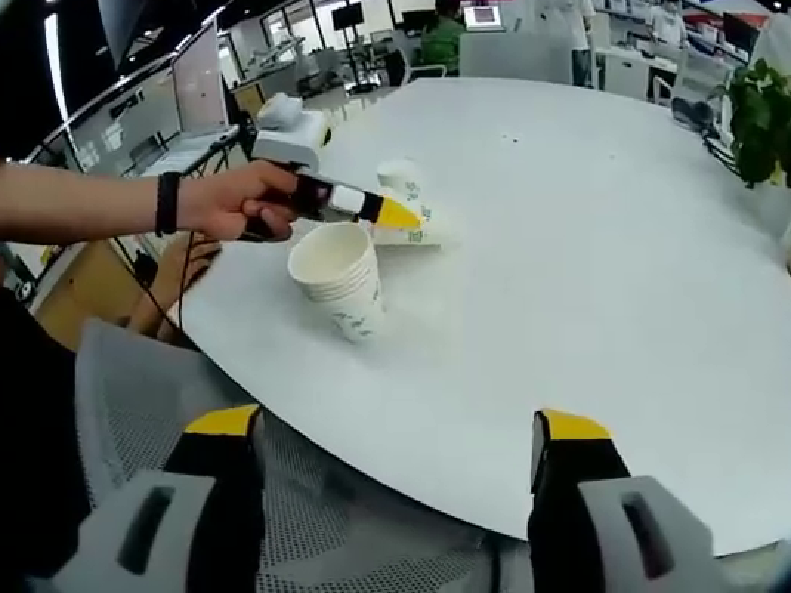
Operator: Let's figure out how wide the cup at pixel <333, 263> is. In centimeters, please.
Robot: Roughly 6.3 centimeters
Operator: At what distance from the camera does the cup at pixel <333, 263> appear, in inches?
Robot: Roughly 11.3 inches
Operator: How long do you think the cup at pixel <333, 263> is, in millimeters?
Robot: Roughly 114 millimeters
